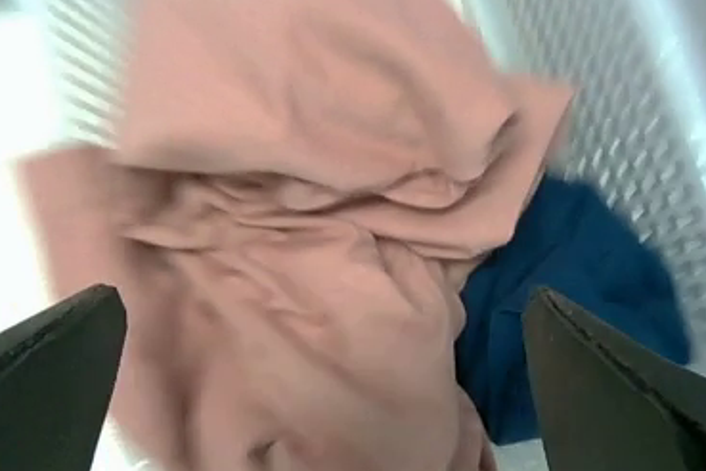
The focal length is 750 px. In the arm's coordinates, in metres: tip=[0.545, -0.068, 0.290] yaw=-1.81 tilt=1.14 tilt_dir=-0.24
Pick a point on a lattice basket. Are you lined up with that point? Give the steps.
Lattice basket: pixel (641, 37)
Where the gripper would land if lowered straight down: (337, 358)
Gap right in the picture ≈ 0.132 m
Gap up in the picture ≈ 0.139 m
Picture right, in the arm's axes = (cos(yaw), sin(yaw)) = (cos(-1.81), sin(-1.81)) = (-0.237, -0.972)
Picture up, in the arm's axes = (-sin(yaw), cos(yaw)) = (0.972, -0.237)
Move = gap right × picture right + gap up × picture up = 0.132 × (-0.237, -0.972) + 0.139 × (0.972, -0.237) = (0.104, -0.161) m
Target = tip + move = (0.545, -0.068) + (0.104, -0.161) = (0.649, -0.229) m
Length of the move = √(0.104² + (-0.161)²) = 0.192 m
Lined up (within 0.02 m)? 0.192 ≥ 0.02, so no
